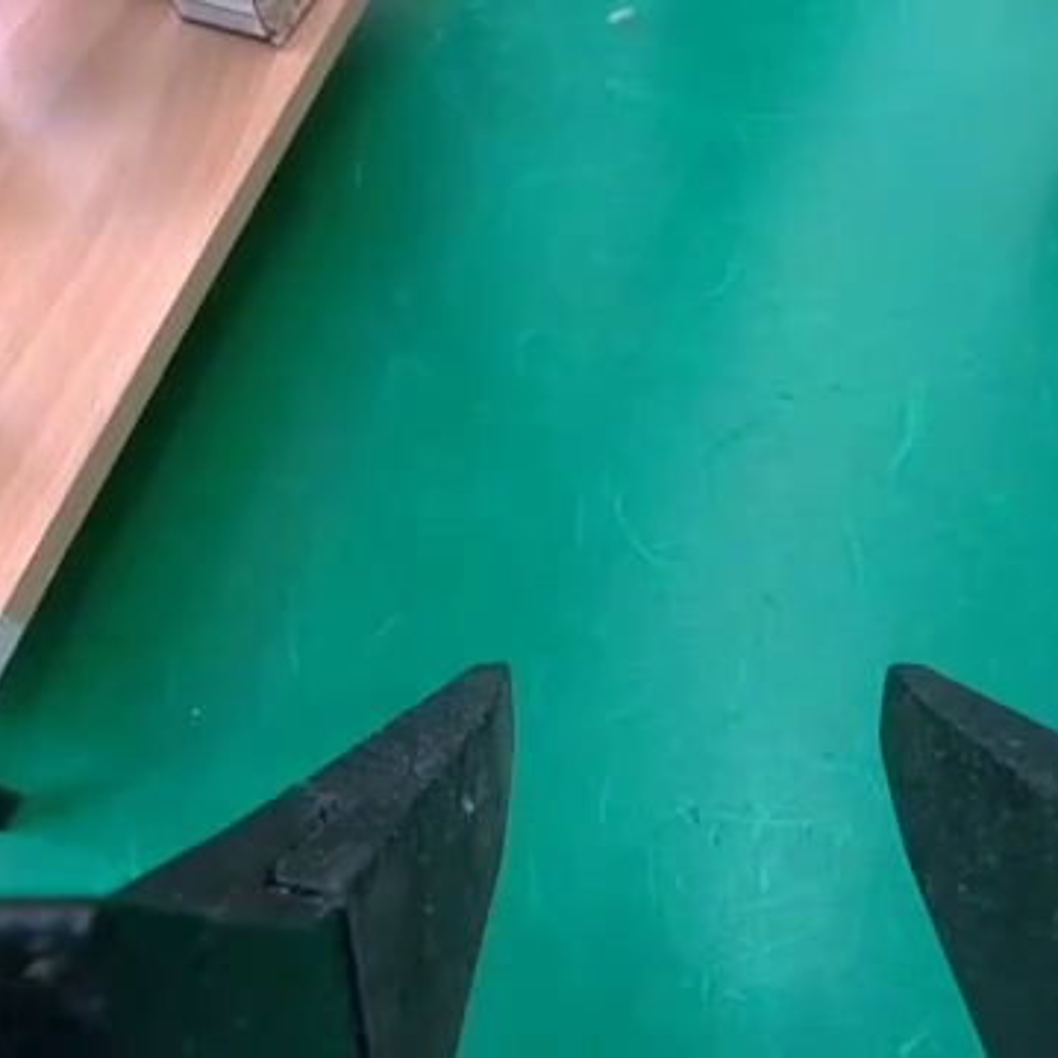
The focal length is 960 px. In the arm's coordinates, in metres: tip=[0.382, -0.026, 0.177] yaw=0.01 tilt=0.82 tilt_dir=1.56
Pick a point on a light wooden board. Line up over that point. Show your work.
Light wooden board: pixel (22, 245)
Going straight down, the gripper lands at: (644, 896)
Offset right in the image ≈ -0.199 m
Offset up in the image ≈ 0.191 m
Image right, in the arm's axes = (cos(yaw), sin(yaw)) = (cos(0.01), sin(0.01)) = (1.000, 0.010)
Image up, in the arm's axes = (-sin(yaw), cos(yaw)) = (-0.010, 1.000)
Move = offset right × image right + offset up × image up = -0.199 × (1.000, 0.010) + 0.191 × (-0.010, 1.000) = (-0.201, 0.189) m
Target = tip + move = (0.382, -0.026) + (-0.201, 0.189) = (0.181, 0.163) m
Length of the move = √((-0.201)² + 0.189²) = 0.276 m
Lined up before moving (within 0.02 m)? 0.276 ≥ 0.02, so no
